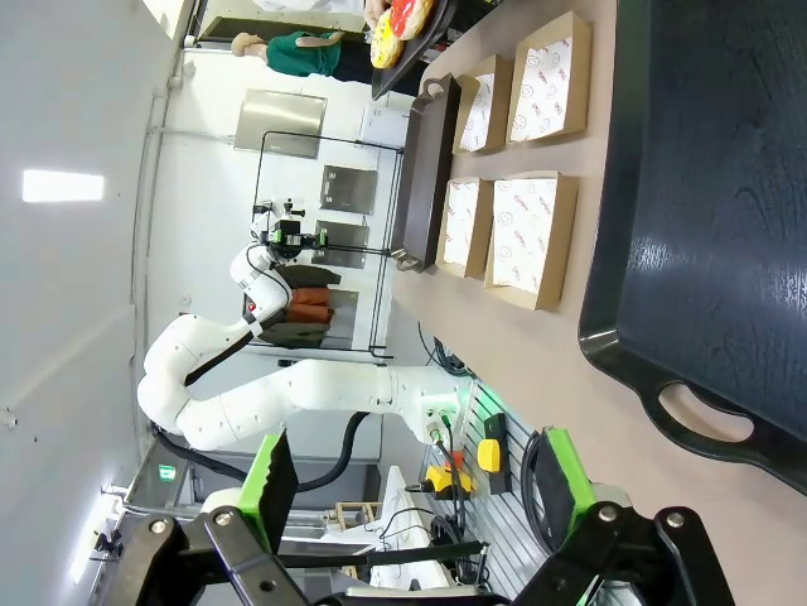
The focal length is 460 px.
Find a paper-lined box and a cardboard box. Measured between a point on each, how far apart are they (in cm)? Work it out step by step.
Paper-lined box: pixel (469, 196), depth ~ 65.1 cm
Cardboard box: pixel (472, 268), depth ~ 64.9 cm
Offset in the image plane ~ 10.7 cm
Depth offset = 65.1 - 64.9 = 0.2 cm
Distance = sqrt(offset in the image plane**2 + depth offset**2) = sqrt(10.7**2 + 0.2**2) = 10.7 cm
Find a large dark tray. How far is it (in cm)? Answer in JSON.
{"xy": [696, 302], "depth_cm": 27.9}
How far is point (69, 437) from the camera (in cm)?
249.9
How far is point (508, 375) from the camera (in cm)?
55.5
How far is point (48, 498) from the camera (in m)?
2.09
